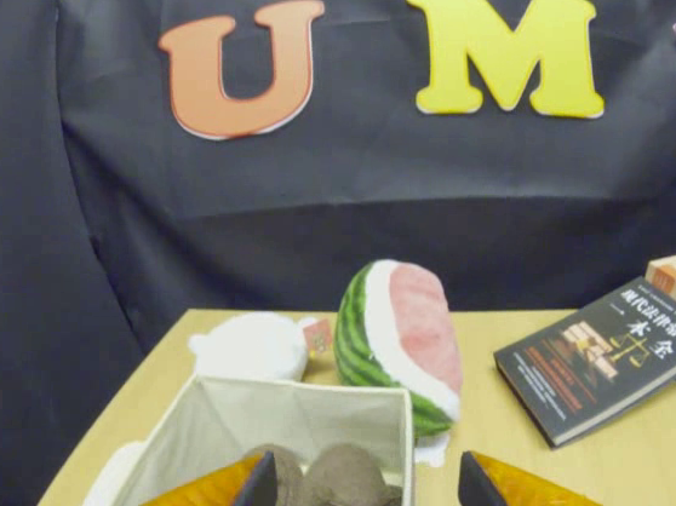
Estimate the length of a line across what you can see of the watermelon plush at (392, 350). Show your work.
Actual size ≈ 13.7 cm
Edge pixels: (337, 360), (456, 339)
Apparent size = √((456 − 337)² + (360 − 339)²) = 121 px
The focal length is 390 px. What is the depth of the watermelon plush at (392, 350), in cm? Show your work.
Depth = focal length × actual size / apparent size = 390 × 13.7 / 121 = 44.2 cm
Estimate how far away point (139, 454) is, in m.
0.214
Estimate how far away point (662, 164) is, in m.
0.604
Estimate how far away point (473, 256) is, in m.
0.730
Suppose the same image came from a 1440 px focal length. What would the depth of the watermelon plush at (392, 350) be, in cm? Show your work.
Depth = focal length × actual size / apparent size = 1440 × 13.7 / 121 = 163.0 cm
